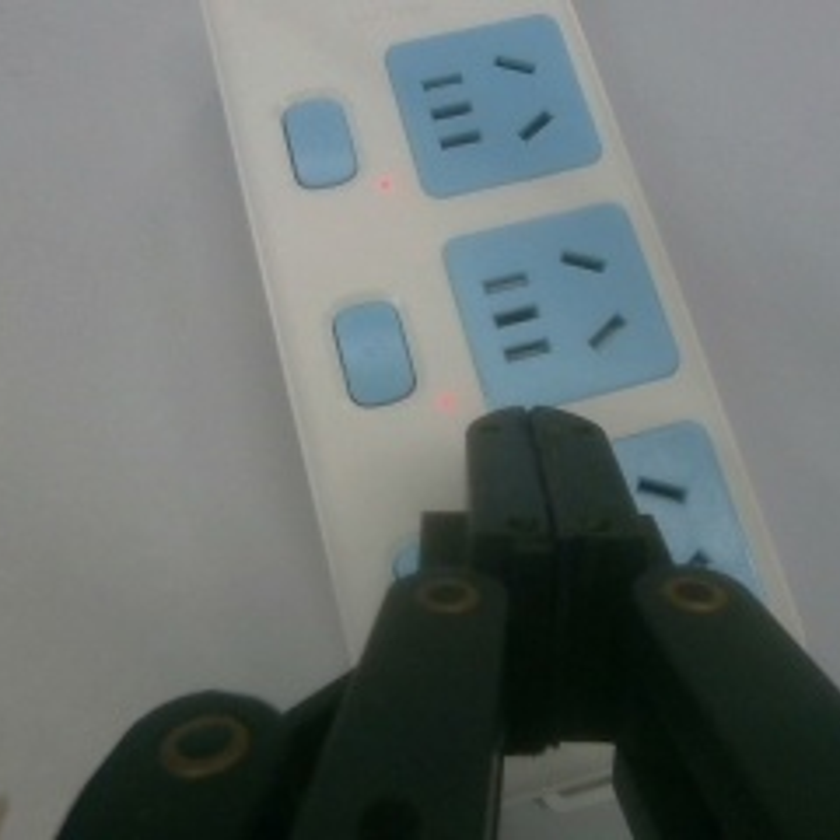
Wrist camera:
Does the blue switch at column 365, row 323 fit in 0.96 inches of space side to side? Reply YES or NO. YES
